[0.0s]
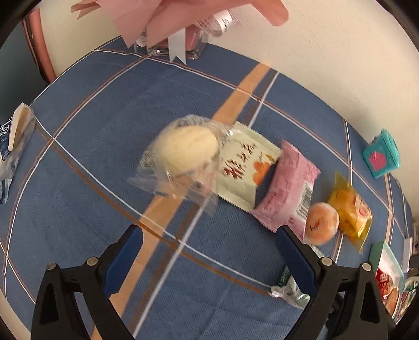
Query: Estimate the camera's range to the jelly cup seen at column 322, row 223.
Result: 5.7 inches
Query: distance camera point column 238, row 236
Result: 5.9 inches
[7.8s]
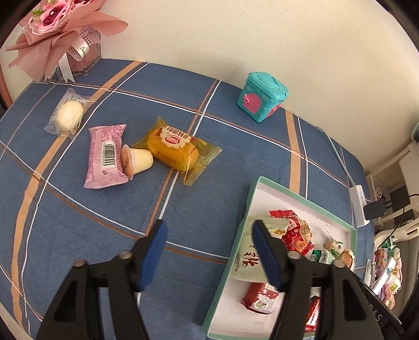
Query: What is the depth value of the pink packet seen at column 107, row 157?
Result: 7.2 inches
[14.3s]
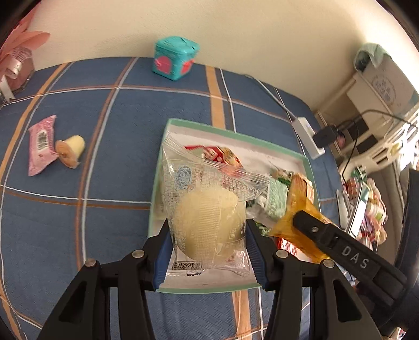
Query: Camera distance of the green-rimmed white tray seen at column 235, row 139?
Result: 11.1 inches
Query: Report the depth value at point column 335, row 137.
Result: 12.3 inches
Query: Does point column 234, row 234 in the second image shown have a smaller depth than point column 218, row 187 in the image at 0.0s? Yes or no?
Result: no
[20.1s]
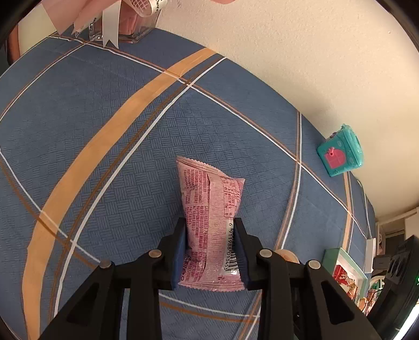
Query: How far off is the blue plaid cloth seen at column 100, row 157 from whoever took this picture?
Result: 5.1 inches
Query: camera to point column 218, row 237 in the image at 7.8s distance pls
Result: 8.2 inches
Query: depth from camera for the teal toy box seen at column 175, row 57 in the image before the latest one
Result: 10.8 inches
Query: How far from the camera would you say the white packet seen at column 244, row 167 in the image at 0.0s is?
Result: 6.4 inches
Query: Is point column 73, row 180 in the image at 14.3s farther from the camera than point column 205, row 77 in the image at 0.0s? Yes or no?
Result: no
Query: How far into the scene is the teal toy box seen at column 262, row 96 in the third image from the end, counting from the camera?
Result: 11.3 inches
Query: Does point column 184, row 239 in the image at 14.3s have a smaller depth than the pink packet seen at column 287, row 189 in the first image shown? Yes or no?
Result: yes
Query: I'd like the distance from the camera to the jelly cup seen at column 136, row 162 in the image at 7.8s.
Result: 7.9 inches
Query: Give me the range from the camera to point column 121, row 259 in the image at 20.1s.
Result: 4.2 inches
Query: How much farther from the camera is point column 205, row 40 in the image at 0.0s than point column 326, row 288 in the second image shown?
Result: 9.3 inches
